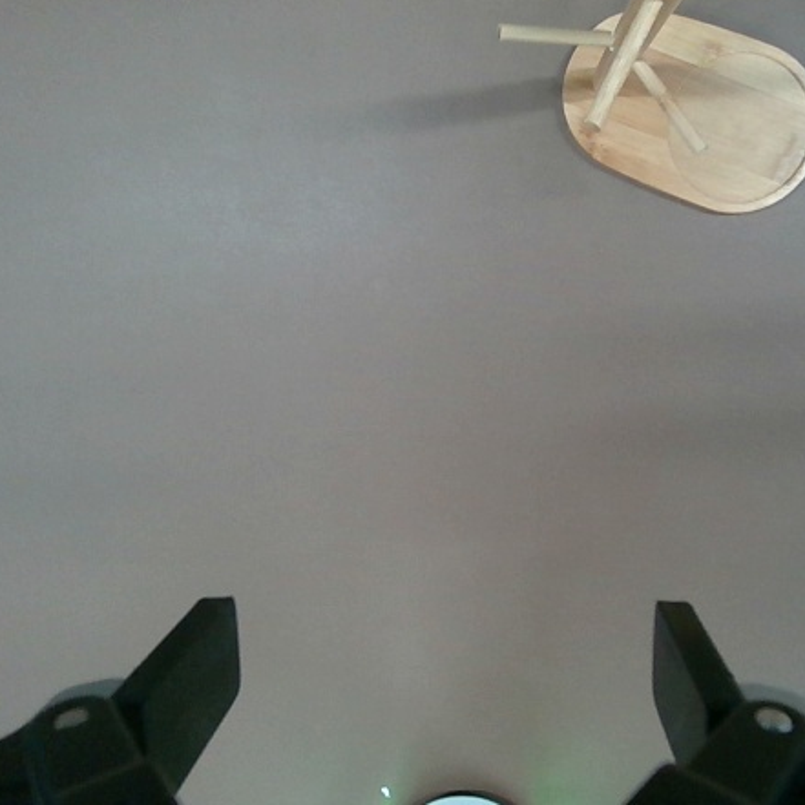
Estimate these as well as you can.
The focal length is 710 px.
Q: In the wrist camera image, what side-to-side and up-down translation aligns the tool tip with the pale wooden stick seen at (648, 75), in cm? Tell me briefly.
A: 11.6 centimetres to the right and 23.4 centimetres up, then it's aligned.
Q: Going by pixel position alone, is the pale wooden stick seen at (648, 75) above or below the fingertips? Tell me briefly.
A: In the photo, the pale wooden stick seen at (648, 75) is above the fingertips.
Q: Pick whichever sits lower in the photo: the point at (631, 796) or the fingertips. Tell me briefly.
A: The point at (631, 796) is lower in the photo.
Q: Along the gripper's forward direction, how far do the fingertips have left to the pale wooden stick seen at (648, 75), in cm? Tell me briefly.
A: 32.9 centimetres along the approach axis.
